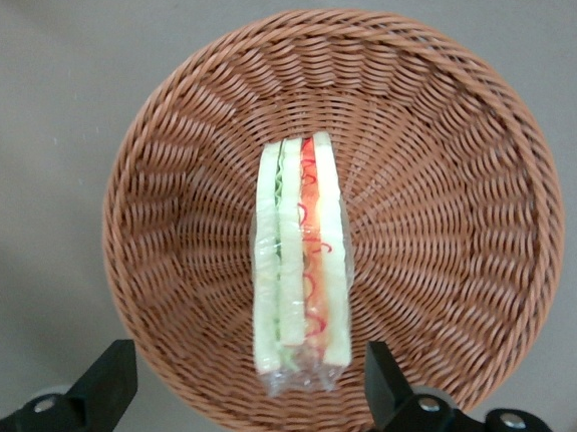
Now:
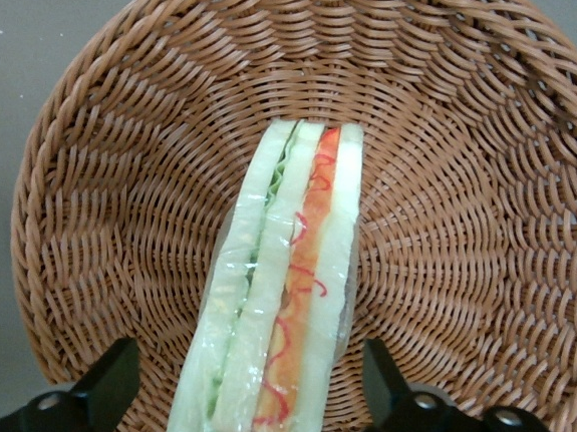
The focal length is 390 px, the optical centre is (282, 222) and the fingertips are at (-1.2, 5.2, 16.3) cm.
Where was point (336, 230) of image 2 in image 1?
[327, 207]
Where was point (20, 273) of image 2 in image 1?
[120, 303]
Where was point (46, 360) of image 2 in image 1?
[156, 363]
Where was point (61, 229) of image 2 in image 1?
[139, 265]
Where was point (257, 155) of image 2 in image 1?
[260, 173]
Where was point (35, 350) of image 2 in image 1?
[146, 357]
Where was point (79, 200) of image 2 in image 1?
[145, 242]
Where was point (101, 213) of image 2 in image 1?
[162, 248]
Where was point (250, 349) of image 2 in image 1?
[291, 294]
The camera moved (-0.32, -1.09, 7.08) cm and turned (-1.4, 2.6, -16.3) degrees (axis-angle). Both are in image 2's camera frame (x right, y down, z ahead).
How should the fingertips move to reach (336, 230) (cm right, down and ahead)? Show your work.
Same point in image 1: (327, 207)
Lens distortion: small
Without the rotation = (327, 207) rotated by (1.4, -2.6, 16.3) degrees = (313, 208)
Disparity in x = 313 - 336 = -23 px
Pixels from centre = 313 - 282 = 31 px
Depth = (focal length * move right - pixels from centre * move ahead) / disparity = (390 * (-0.32) - 31 * 7.08) / (-23) = (-124.8 - 219.48) / (-23) = -344.28 / (-23) = 15.0 cm
Right of the camera = (x - centre x) * depth / focal length = (336 - 282) * 15.0 / 390 = 2.1 cm
Down from the camera = (y - centre y) * depth / focal length = (230 - 222) * 15.0 / 390 = 0.3 cm
Offset = (right, down, depth) - fingertips = (2.1, 0.3, 15.0) - (-1.2, 5.2, 16.3) = (3.3, -4.9, -1.3) cm
Between the fingers? no
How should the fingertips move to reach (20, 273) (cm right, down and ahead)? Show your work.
Same point in image 1: (120, 303)
Lens distortion: small
Without the rotation = (120, 303) rotated by (1.4, -2.6, 16.3) degrees = (84, 243)
Disparity in x = 84 - 20 = 64 px
Pixels from centre = 84 - 282 = -198 px
Depth = (focal length * move right - pixels from centre * move ahead) / disparity = (390 * (-0.32) - (-198) * 7.08) / 64 = (-124.8 - (-1401.84)) / 64 = 1277.04 / 64 = 20.0 cm
Right of the camera: about -13.6 cm
Down from the camera: about 2.6 cm
Offset = (right, down, depth) - fingertips = (-13.6, 2.6, 20.0) - (-1.2, 5.2, 16.3) = (-12.4, -2.6, 3.7) cm
Between the fingers? no
